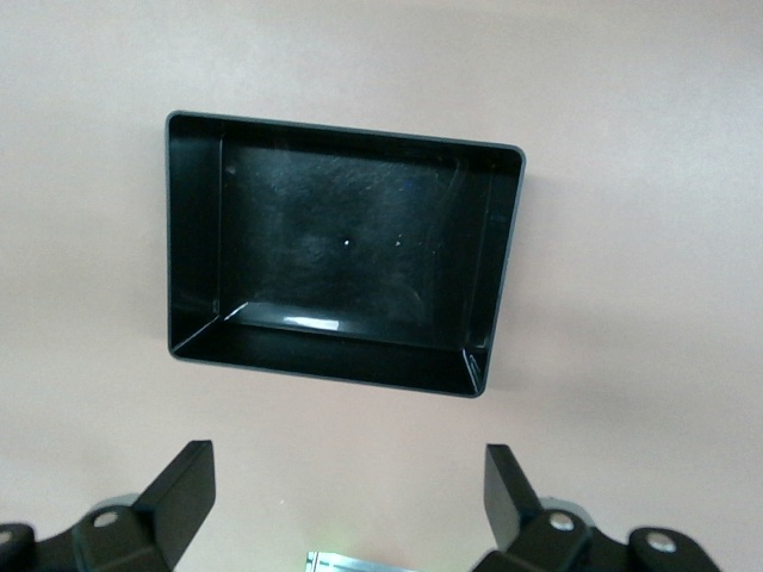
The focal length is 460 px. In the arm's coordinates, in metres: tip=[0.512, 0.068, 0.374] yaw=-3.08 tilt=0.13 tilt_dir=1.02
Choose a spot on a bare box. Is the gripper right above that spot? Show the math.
Bare box: pixel (342, 254)
Going straight down, the gripper lands at: (396, 268)
Offset right in the image ≈ -0.061 m
Offset up in the image ≈ 0.016 m
Image right, in the arm's axes = (cos(yaw), sin(yaw)) = (cos(-3.08), sin(-3.08)) = (-0.998, -0.062)
Image up, in the arm's axes = (-sin(yaw), cos(yaw)) = (0.062, -0.998)
Move = offset right × image right + offset up × image up = -0.061 × (-0.998, -0.062) + 0.016 × (0.062, -0.998) = (0.062, -0.012) m
Goal = tip + move = (0.512, 0.068) + (0.062, -0.012) = (0.574, 0.056) m
Length of the move = √(0.062² + (-0.012)²) = 0.063 m
Lined up (within 0.02 m)? 0.063 ≥ 0.02, so no
